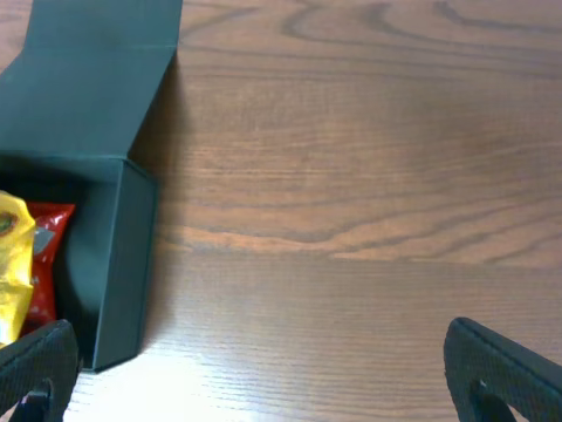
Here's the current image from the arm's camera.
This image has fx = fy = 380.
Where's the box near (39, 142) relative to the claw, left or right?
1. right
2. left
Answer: 2
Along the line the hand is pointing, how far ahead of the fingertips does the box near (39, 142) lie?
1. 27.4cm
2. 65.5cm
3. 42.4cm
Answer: 1
